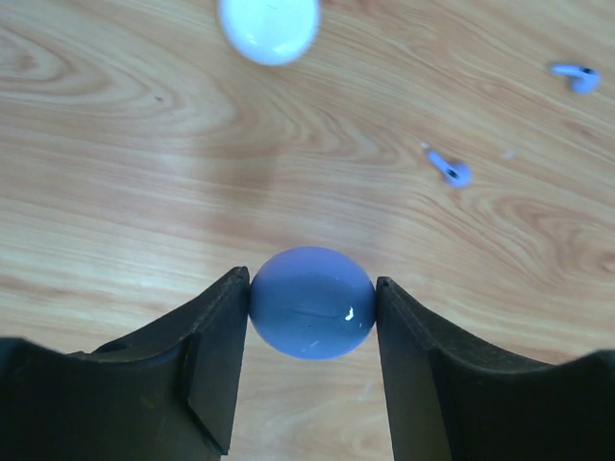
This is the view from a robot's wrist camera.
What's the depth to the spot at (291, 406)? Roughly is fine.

Approx. 28 cm.

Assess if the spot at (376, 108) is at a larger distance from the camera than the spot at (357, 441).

No.

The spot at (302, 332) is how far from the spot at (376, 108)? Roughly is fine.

Approx. 16 cm.

